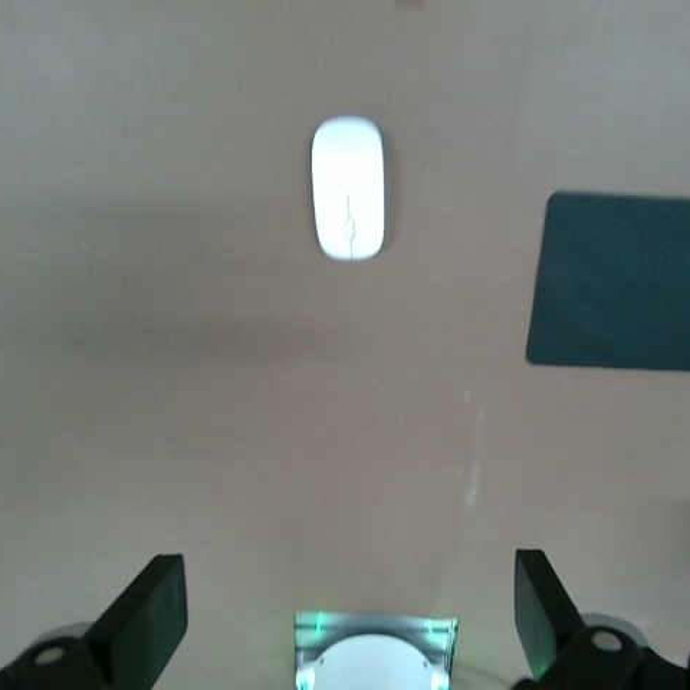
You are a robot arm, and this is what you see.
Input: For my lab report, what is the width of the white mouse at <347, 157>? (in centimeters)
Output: roughly 5.7 centimeters
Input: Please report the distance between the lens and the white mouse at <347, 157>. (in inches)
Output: roughly 17.5 inches
